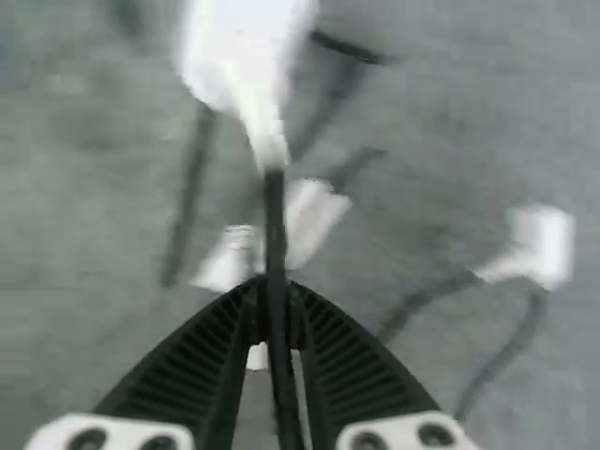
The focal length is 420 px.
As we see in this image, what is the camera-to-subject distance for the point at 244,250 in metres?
0.247

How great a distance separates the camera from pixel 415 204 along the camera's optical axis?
0.901ft

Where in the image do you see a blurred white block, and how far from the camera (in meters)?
(239,55), 0.231 meters

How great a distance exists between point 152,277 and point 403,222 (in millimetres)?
157

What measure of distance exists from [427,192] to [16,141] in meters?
0.234

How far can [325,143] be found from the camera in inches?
9.98

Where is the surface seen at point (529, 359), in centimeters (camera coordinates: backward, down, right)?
(-31.6, 10.0, 16.4)

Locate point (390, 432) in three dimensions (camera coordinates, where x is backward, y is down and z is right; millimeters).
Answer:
(-73, 36, 14)

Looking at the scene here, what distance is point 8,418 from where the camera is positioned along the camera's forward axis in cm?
22.7

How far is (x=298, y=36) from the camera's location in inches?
9.47

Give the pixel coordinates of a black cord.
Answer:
[275, 216]

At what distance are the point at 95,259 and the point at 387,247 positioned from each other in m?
0.172

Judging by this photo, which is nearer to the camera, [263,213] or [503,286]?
[263,213]

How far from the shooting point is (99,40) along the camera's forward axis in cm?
21.5

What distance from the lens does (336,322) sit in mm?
110

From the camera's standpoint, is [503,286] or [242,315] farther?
[503,286]

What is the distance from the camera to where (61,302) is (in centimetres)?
22.7

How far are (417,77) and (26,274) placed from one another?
24.8 centimetres
